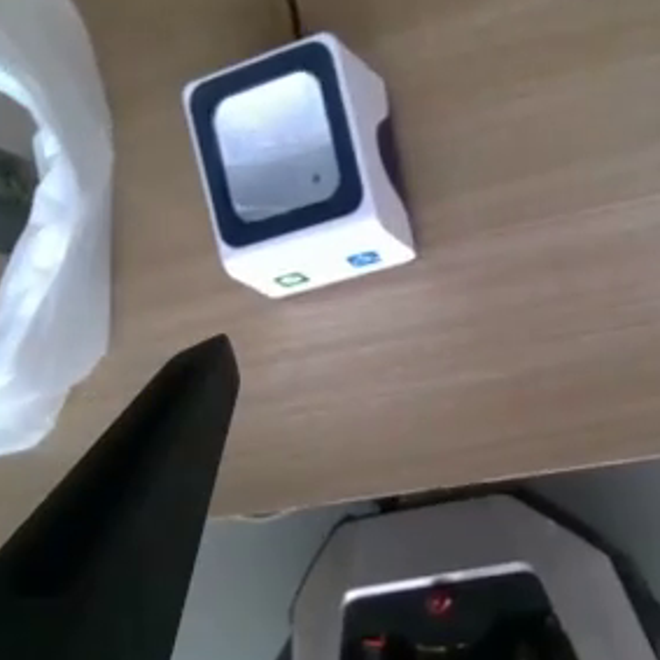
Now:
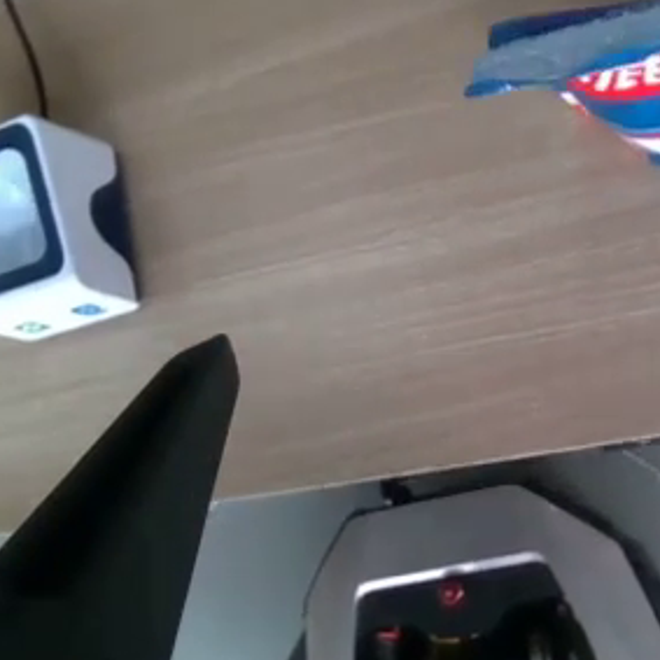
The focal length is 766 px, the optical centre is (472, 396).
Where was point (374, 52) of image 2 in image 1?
out of view
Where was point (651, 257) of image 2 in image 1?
out of view
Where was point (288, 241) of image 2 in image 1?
[600, 184]
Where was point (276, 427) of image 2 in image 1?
[588, 392]
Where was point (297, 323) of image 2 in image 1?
[614, 274]
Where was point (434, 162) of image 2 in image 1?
out of view
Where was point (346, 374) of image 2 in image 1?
out of view
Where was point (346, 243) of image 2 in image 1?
out of view
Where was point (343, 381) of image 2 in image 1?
out of view
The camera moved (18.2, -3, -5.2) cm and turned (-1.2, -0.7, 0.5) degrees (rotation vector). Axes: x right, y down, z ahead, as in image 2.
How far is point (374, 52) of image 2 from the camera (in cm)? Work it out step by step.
Match in image 1: out of view, so can't triangulate
Depth by eye ≈ 44.3 cm
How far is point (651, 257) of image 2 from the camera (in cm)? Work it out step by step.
Match in image 1: out of view, so can't triangulate
Depth by eye ≈ 39.6 cm
